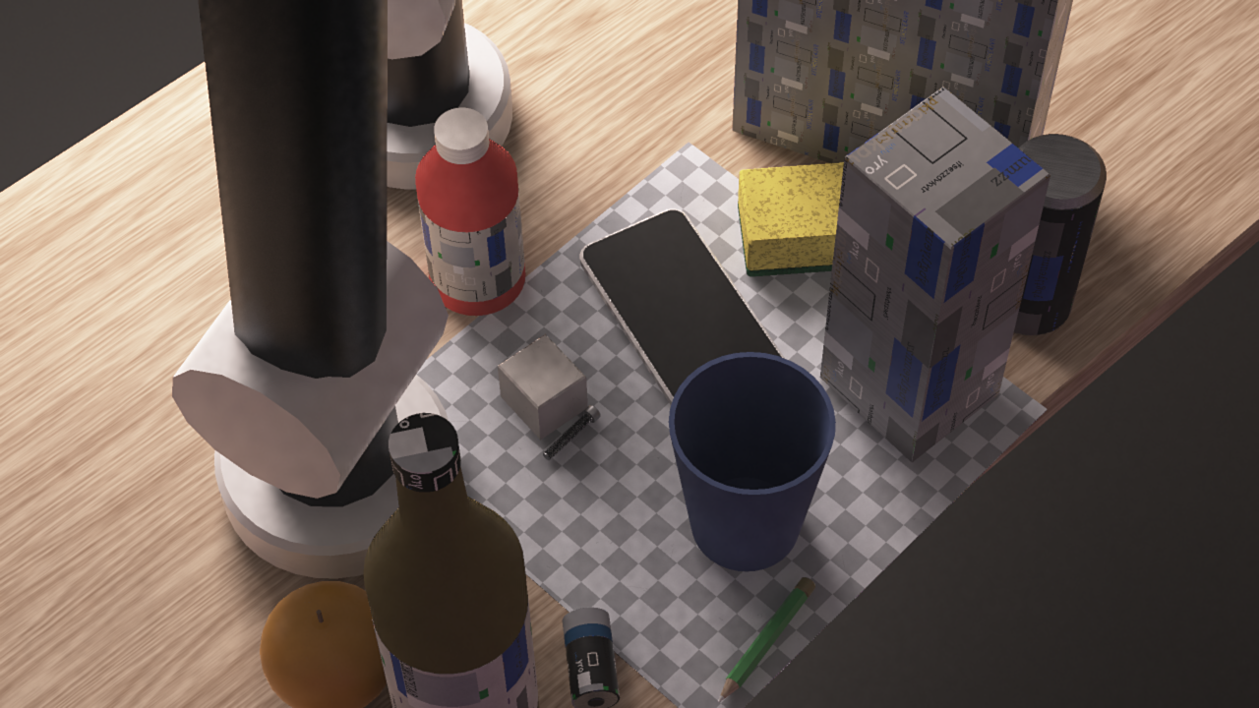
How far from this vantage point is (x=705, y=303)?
1377mm

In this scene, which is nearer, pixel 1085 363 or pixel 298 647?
pixel 298 647

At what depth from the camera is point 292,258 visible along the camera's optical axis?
1060 millimetres

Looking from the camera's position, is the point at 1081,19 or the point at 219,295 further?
the point at 1081,19

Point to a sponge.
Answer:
[789,218]

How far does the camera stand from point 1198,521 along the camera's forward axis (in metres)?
2.098

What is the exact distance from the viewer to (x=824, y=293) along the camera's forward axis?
4.561 ft

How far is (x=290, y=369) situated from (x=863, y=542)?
0.350m

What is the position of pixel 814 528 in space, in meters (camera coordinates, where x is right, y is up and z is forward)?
(0.105, -0.099, 1.302)

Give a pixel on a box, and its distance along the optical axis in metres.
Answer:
(929, 270), 1.178 metres

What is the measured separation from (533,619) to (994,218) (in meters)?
0.340

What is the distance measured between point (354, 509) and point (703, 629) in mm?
204

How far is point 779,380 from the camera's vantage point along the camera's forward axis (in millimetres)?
1243

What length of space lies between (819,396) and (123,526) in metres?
0.406

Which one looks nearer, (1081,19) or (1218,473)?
(1081,19)

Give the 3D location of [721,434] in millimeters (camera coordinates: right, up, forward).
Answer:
(51, -45, 1280)

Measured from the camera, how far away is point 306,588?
1220 millimetres

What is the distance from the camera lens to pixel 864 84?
137.0cm

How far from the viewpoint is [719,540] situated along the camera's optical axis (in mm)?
1255
